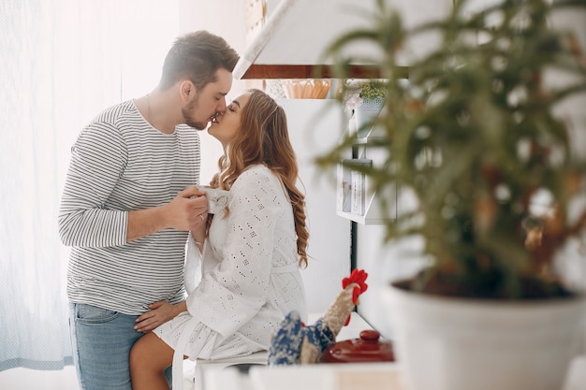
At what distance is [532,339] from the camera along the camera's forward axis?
39 cm

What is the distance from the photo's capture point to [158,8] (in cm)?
326

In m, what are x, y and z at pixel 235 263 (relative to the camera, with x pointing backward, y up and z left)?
(-1.72, -0.19, 0.16)

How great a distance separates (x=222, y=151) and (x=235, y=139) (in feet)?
4.56

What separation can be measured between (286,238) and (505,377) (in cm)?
147

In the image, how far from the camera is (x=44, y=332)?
3092mm

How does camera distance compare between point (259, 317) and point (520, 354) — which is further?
point (259, 317)

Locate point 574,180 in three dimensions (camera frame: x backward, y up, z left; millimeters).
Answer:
(-376, 9, -175)

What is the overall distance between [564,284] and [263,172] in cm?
139

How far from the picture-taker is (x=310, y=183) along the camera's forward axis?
2.59 m

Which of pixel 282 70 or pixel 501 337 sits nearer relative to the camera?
pixel 501 337

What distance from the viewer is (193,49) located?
1.94 meters

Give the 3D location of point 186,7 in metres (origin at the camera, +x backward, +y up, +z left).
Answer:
(-3.31, 1.03, 0.58)

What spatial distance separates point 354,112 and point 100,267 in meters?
1.14

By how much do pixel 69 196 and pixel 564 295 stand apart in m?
1.62

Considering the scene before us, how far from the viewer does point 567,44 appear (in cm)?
49

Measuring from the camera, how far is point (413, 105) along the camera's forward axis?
0.44 metres

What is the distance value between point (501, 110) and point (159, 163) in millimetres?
1587

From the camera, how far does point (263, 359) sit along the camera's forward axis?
169 centimetres

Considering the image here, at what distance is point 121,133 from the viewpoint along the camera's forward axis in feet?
5.98

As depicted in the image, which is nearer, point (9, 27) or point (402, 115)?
point (402, 115)

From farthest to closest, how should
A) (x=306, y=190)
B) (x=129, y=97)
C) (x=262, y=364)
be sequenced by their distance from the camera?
(x=129, y=97), (x=306, y=190), (x=262, y=364)

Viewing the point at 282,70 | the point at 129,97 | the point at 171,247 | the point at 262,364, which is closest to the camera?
the point at 282,70
